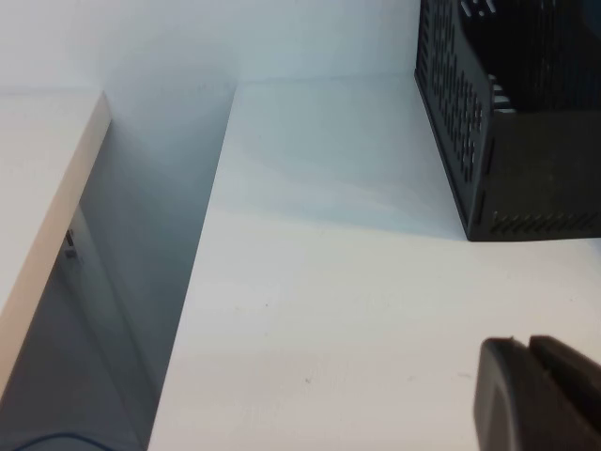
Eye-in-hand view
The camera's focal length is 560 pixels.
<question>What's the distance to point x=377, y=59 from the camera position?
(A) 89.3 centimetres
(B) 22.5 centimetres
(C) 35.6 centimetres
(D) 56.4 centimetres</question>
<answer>(D) 56.4 centimetres</answer>
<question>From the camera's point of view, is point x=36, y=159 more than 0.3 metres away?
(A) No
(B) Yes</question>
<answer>(B) Yes</answer>
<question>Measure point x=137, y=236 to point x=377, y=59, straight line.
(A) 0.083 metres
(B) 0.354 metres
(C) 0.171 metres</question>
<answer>(B) 0.354 metres</answer>
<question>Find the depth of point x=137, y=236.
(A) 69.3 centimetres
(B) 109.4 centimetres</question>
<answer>(A) 69.3 centimetres</answer>
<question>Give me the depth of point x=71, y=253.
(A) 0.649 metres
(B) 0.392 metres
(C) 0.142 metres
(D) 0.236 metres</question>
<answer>(A) 0.649 metres</answer>
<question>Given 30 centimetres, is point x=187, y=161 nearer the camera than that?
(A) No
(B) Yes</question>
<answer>(A) No</answer>
